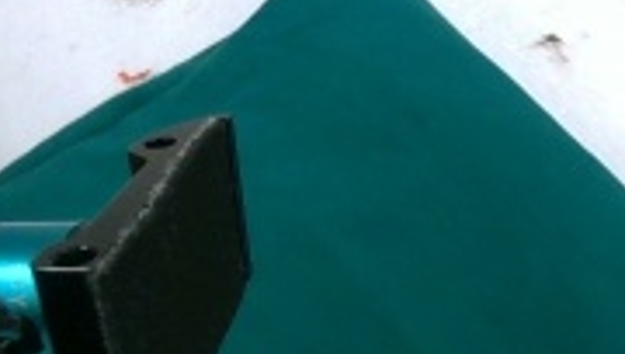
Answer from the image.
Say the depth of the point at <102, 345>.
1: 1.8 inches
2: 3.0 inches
2
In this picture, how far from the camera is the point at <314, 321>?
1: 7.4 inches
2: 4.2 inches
1
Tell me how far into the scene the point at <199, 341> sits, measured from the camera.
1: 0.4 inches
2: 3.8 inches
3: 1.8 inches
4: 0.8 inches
2
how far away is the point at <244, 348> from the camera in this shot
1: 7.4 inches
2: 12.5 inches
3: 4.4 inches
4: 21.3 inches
1
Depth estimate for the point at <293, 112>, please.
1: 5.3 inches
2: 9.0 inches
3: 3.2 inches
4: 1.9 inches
2
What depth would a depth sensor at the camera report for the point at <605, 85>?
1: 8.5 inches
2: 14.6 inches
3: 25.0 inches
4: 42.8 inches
1
